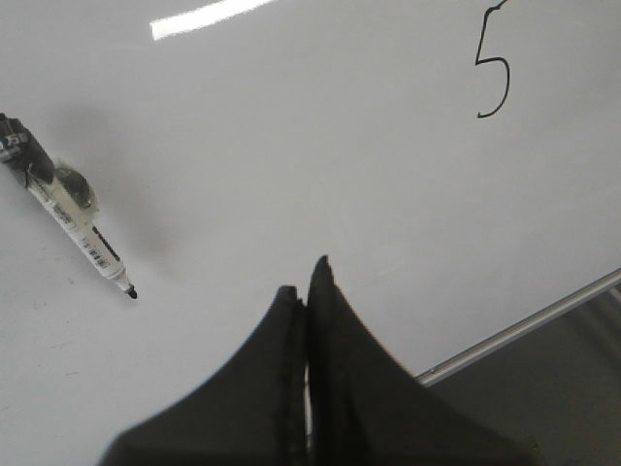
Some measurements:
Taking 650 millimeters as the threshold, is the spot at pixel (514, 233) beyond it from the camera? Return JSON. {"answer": false}
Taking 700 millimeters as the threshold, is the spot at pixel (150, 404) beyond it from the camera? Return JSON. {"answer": false}
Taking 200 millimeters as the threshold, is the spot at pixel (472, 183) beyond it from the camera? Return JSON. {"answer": true}
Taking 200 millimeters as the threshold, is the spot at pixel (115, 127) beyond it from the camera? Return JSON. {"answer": true}
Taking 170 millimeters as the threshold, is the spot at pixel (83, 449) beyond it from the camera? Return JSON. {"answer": true}
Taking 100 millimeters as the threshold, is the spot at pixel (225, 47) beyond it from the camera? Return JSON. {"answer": true}
